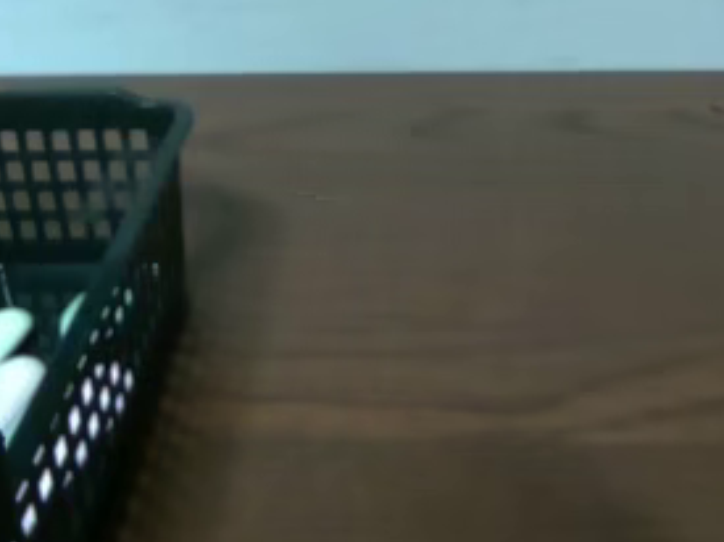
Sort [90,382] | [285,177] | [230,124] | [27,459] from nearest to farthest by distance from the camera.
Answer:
[27,459]
[90,382]
[285,177]
[230,124]

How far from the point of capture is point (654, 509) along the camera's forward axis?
29.8 cm

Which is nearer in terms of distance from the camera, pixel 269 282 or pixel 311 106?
pixel 269 282

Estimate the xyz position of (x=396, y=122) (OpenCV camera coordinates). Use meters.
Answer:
(0.023, -0.096, 0.545)

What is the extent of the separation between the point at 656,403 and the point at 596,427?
29 millimetres

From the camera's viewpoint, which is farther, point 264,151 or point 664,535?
point 264,151

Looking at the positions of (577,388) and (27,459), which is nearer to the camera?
(27,459)

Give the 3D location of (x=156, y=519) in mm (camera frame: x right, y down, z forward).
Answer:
(-70, 85, 307)

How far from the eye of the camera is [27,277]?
0.416 meters

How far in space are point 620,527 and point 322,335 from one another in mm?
148

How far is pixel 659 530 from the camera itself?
0.291m

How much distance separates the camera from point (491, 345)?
370 millimetres

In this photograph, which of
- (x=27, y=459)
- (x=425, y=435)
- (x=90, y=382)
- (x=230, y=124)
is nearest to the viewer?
(x=27, y=459)

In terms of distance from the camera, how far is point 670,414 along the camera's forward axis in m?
0.332

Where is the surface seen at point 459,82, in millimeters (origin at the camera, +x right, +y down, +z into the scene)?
(69, -133, 591)

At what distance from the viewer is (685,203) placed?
1.483 feet

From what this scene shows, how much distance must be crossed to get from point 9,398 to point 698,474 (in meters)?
0.262

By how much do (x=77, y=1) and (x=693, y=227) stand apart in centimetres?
42.6

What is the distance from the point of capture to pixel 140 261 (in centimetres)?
32.7

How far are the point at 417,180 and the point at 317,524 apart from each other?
23.4 centimetres

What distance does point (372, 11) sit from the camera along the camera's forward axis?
569 mm

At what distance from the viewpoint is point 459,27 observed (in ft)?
1.885
